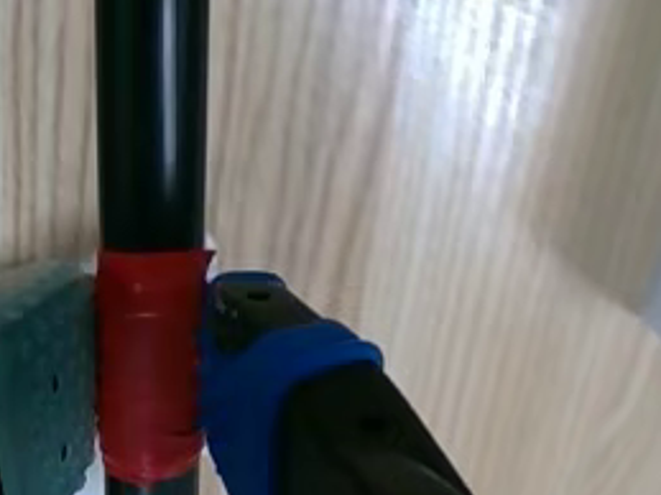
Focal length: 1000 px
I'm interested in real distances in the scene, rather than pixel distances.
1. Checking: how far is pixel x=327, y=483 from pixel x=185, y=200?
4.2 cm
2. How far does the camera sit from pixel x=62, y=179?
20.5 cm
3. Check which of pixel x=325, y=470 and pixel x=90, y=82 is farther from the camera.
Pixel x=90, y=82
4. Using depth, how far is pixel x=62, y=179 from pixel x=90, y=82?
2.2 cm
5. Pixel x=251, y=100 and pixel x=473, y=11: distance?
4.9 cm
6. depth from camera for pixel x=327, y=483
8.5 cm
7. From this vantage point, how far off is pixel x=185, y=200?
11.4 cm
8. what depth is pixel x=473, y=11 at
21.1 cm
